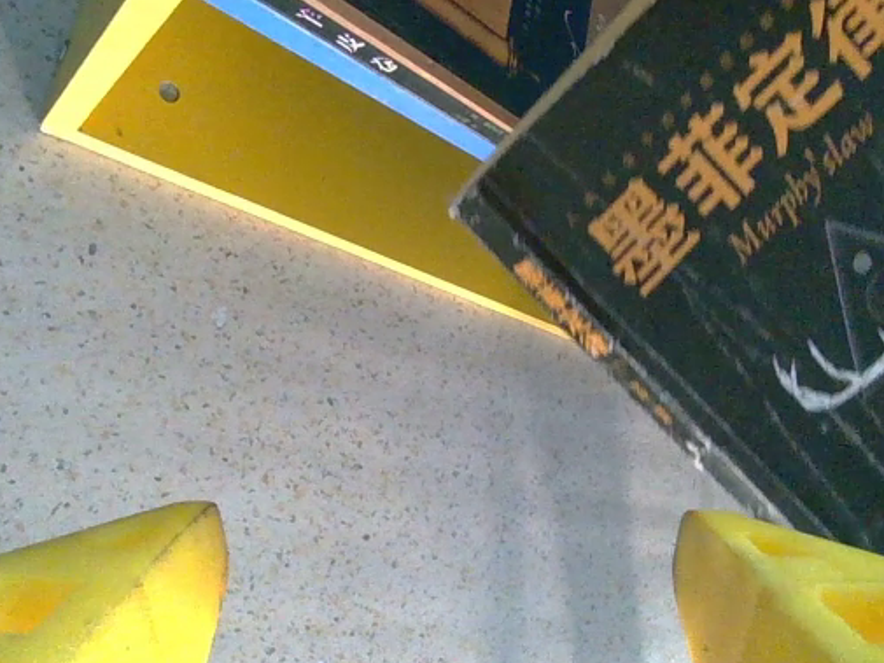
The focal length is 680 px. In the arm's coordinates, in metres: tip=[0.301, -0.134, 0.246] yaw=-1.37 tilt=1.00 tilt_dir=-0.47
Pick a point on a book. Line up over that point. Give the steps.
Book: at (818, 219)
Where the gripper would land: (27, 488)
Offset right in the picture ≈ 0.132 m
Offset up in the picture ≈ 0.078 m
Picture right, in the arm's axes = (cos(yaw), sin(yaw)) = (cos(-1.37), sin(-1.37)) = (0.199, -0.980)
Picture up, in the arm's axes = (-sin(yaw), cos(yaw)) = (0.980, 0.199)
Move = offset right × picture right + offset up × picture up = 0.132 × (0.199, -0.980) + 0.078 × (0.980, 0.199) = (0.103, -0.114) m
Goal = tip + move = (0.301, -0.134) + (0.103, -0.114) = (0.404, -0.248) m
Length of the move = √(0.103² + (-0.114)²) = 0.154 m
Already lined up (within 0.02 m)? 0.154 ≥ 0.02, so no
